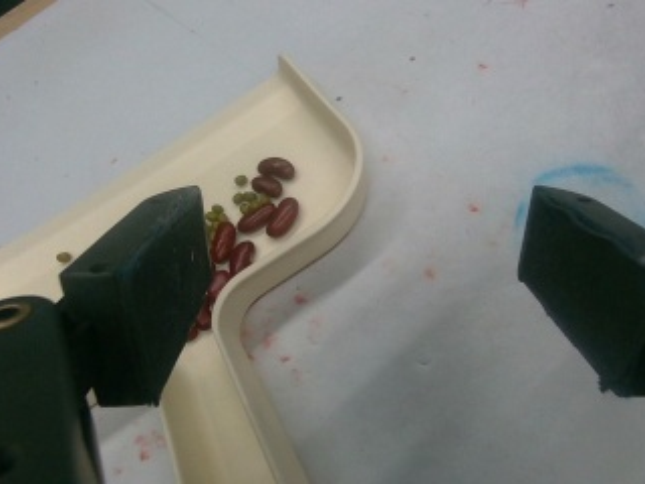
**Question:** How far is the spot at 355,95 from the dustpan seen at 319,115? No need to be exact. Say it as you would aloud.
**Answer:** Two centimetres

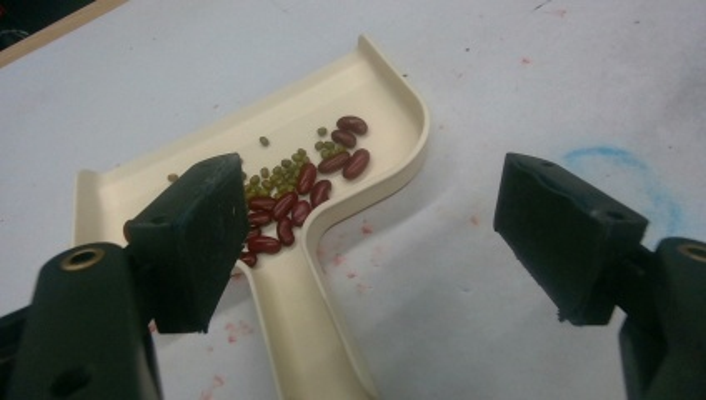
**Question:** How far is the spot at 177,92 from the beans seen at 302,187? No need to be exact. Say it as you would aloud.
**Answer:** Thirteen centimetres

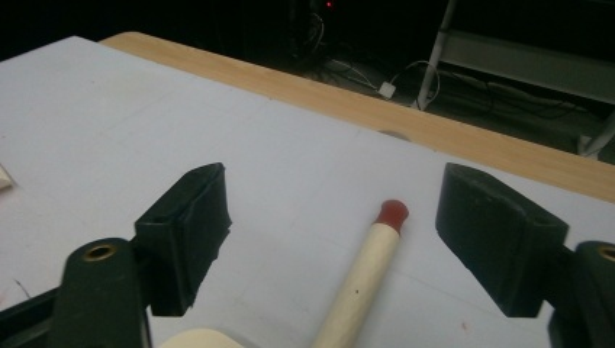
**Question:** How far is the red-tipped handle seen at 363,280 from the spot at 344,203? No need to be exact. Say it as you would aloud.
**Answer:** Nine centimetres

